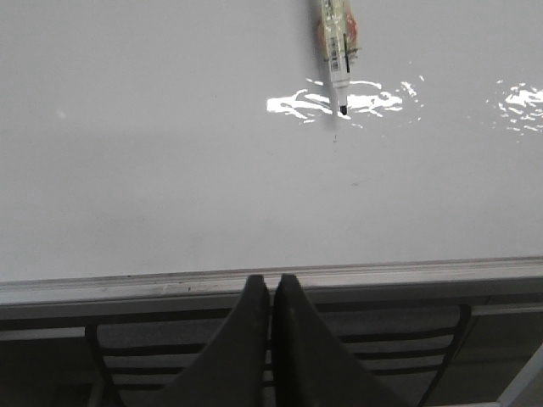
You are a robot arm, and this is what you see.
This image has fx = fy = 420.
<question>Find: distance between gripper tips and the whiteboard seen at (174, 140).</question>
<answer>Around 230 mm, I'd say.</answer>
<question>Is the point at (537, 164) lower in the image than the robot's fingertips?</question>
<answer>No.</answer>
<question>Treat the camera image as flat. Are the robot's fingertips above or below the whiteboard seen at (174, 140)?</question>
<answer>The robot's fingertips appear below the whiteboard seen at (174, 140) in the camera image.</answer>
